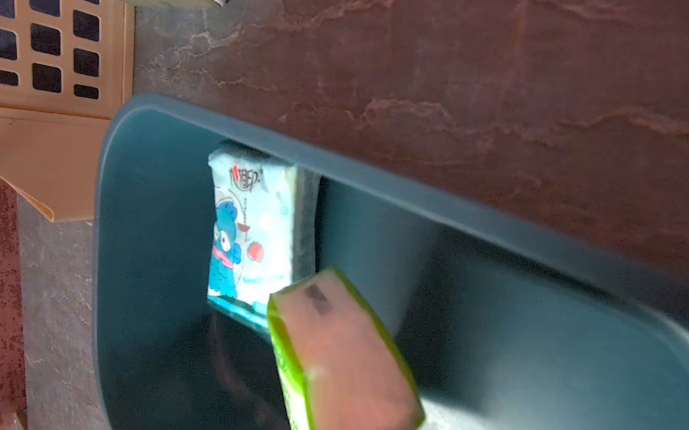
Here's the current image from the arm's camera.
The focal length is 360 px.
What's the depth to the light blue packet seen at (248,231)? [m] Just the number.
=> 0.152
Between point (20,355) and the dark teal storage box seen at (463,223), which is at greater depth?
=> point (20,355)
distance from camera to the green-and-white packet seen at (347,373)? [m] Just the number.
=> 0.080
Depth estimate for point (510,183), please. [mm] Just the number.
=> 121
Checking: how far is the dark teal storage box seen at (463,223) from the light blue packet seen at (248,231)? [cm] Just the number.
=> 10.6
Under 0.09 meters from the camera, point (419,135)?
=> no
